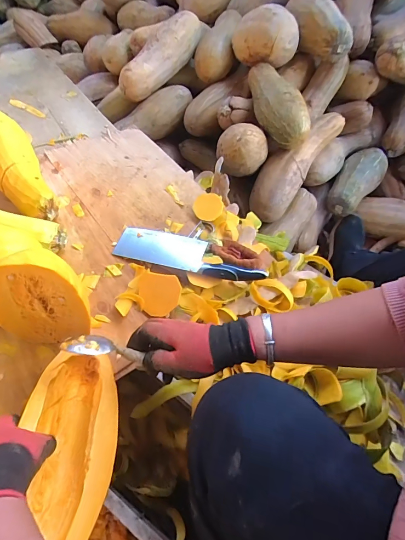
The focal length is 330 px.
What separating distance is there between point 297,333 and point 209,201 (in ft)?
1.279

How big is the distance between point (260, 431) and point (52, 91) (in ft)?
3.528

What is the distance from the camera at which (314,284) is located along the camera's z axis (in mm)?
619

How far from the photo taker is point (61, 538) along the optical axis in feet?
1.232

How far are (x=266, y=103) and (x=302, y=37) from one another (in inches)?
11.69

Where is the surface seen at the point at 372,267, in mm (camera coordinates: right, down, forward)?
(340, -5, 670)

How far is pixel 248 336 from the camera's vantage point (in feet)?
1.344

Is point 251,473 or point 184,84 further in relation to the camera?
point 184,84

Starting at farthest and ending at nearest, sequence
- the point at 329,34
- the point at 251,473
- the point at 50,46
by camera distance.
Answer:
the point at 50,46
the point at 329,34
the point at 251,473

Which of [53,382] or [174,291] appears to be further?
[174,291]

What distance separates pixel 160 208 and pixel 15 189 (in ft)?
0.928

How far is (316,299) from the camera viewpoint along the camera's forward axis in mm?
600

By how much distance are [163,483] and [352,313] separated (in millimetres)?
510

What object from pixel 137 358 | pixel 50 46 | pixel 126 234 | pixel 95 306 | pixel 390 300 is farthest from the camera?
pixel 50 46

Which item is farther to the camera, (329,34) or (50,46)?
(50,46)

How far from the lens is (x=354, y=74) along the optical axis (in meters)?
0.972

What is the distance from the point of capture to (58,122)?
86.6 cm

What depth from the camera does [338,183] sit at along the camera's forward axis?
0.993 metres

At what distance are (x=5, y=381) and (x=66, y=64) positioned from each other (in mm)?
1380

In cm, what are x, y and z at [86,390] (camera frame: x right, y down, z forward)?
(-17.2, 17.6, 48.4)

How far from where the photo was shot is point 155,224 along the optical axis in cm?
68.8

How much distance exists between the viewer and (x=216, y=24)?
42.30 inches

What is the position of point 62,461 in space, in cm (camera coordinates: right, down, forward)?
(-18.4, 25.1, 43.4)
